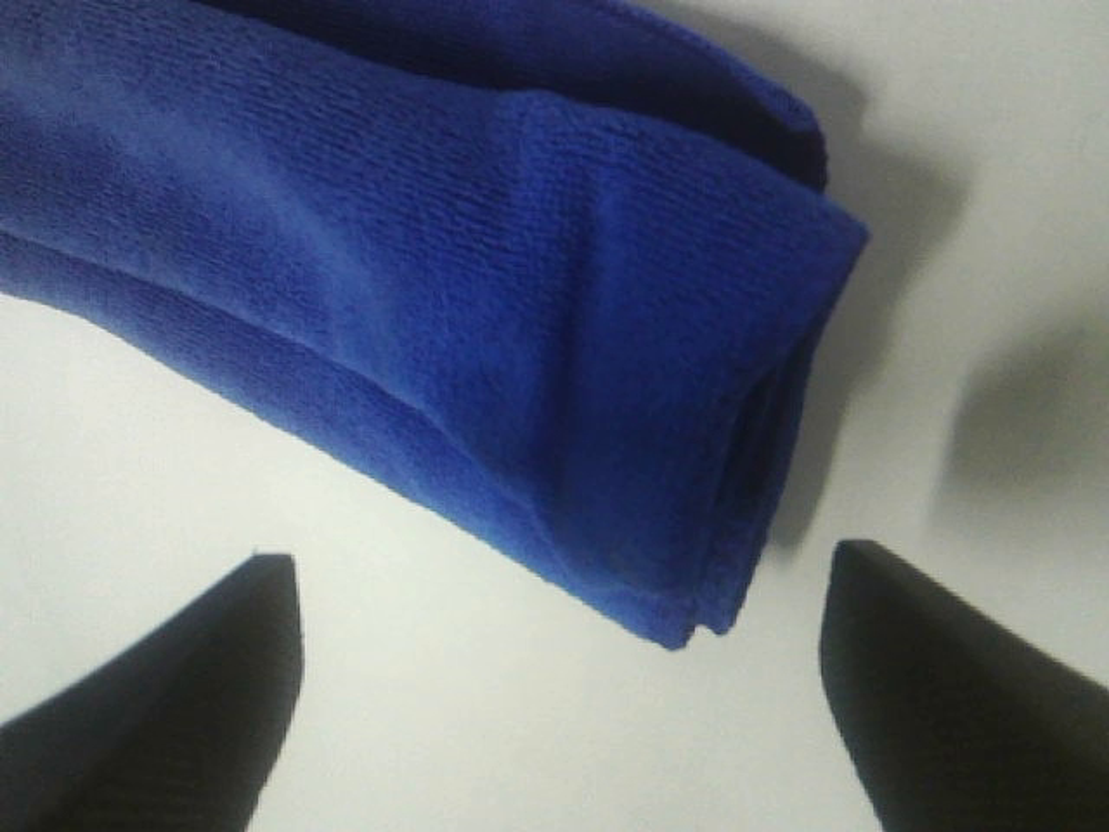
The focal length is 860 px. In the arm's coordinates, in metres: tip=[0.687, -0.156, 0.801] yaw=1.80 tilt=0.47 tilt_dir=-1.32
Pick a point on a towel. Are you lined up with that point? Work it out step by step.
Towel: at (517, 252)
Going straight down, the gripper lands at: (673, 464)
Offset right in the picture ≈ -0.014 m
Offset up in the picture ≈ 0.045 m
Picture right, in the arm's axes = (cos(yaw), sin(yaw)) = (cos(1.80), sin(1.80)) = (-0.227, 0.974)
Picture up, in the arm's axes = (-sin(yaw), cos(yaw)) = (-0.974, -0.227)
Move = offset right × picture right + offset up × picture up = -0.014 × (-0.227, 0.974) + 0.045 × (-0.974, -0.227) = (-0.041, -0.024) m
Target = tip + move = (0.687, -0.156) + (-0.041, -0.024) = (0.646, -0.180) m
Distance to move = √((-0.041)² + (-0.024)²) = 0.048 m
Lined up (within 0.02 m)? 0.048 ≥ 0.02, so no
